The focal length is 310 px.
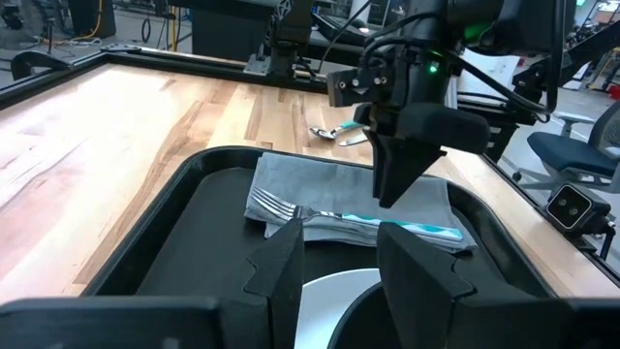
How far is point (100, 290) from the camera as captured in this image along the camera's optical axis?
0.662 feet

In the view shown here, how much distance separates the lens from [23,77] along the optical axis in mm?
517

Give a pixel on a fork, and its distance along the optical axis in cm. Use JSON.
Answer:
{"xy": [291, 210], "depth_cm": 32.1}

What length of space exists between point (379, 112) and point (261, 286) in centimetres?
27.1

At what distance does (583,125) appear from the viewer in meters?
2.08

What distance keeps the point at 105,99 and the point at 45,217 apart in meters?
0.29

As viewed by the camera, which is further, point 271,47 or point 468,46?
point 271,47

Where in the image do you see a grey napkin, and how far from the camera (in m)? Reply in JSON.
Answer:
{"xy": [328, 189], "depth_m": 0.368}

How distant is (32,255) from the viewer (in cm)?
24.3

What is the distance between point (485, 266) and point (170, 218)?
30.9 cm

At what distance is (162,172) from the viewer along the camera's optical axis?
1.176 ft

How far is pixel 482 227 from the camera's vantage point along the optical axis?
0.36m

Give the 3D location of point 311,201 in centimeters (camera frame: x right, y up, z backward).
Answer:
(-0.1, -2.7, -34.7)

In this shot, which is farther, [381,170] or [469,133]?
[381,170]

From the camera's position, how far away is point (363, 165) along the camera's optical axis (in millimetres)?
422

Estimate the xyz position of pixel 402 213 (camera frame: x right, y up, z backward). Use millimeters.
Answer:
(101, -42, -353)

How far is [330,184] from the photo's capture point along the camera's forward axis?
374mm

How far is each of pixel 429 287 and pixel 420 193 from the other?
33.4 centimetres

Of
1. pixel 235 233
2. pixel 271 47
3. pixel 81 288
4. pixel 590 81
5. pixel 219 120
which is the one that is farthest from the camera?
pixel 590 81
